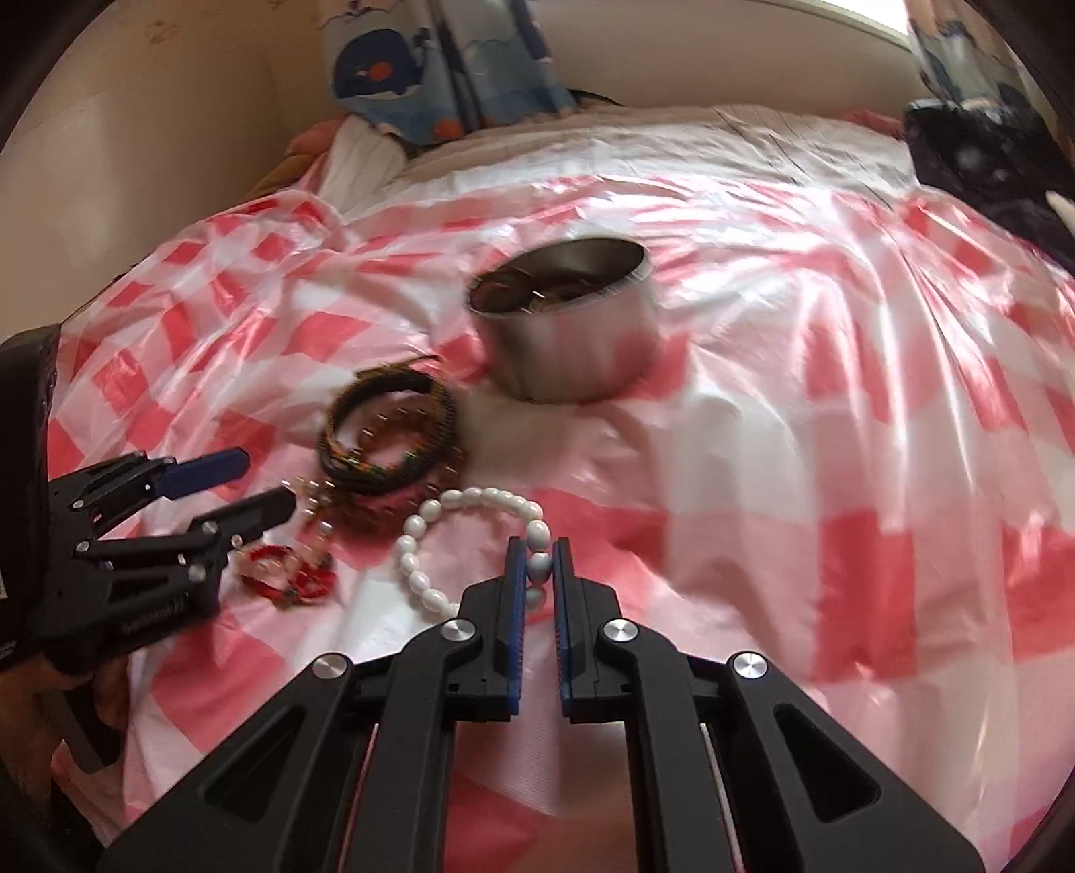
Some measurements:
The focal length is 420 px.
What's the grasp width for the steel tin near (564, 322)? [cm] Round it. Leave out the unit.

8

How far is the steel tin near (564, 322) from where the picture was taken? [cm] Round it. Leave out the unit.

17

